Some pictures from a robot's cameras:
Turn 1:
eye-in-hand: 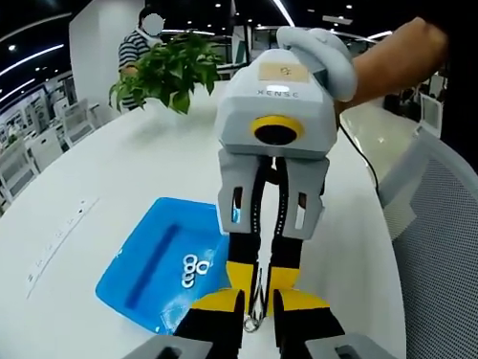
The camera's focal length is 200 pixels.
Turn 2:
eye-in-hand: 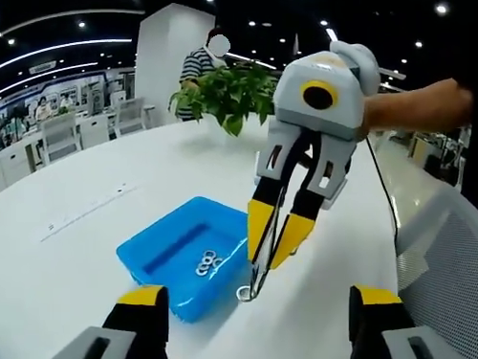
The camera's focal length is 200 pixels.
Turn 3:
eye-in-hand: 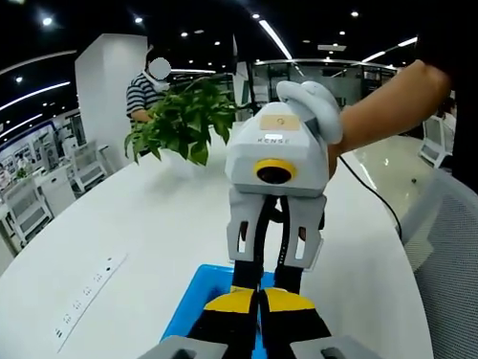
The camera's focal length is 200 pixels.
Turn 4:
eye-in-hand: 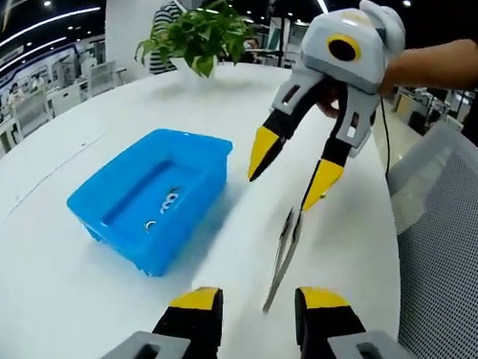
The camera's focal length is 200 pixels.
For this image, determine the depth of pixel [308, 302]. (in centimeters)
8.2
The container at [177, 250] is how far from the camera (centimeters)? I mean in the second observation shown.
27.9
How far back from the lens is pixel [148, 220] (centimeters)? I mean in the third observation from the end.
34.3
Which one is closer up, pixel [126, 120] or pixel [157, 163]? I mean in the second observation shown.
pixel [157, 163]
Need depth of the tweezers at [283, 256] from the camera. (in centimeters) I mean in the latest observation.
17.8
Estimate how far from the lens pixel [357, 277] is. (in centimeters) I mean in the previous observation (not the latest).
25.6
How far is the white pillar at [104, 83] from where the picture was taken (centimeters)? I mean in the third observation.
231.2
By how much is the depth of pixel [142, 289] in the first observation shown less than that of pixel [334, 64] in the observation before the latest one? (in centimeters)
447.2
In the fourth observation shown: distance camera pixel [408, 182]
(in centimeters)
26.6
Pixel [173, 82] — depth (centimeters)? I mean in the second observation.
276.2
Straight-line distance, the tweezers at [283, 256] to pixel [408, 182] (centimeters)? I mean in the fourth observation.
28.2
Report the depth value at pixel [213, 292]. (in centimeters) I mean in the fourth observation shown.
9.7
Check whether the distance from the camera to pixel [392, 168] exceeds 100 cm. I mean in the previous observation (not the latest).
Yes.
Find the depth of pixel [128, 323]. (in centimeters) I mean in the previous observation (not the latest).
22.4
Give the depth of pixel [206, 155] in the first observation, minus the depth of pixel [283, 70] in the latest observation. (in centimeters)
-93.6
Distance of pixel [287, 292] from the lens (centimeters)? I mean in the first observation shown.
9.2
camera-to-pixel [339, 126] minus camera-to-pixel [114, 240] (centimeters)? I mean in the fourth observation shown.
3.7
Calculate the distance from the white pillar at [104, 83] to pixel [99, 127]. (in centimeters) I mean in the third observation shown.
68.3
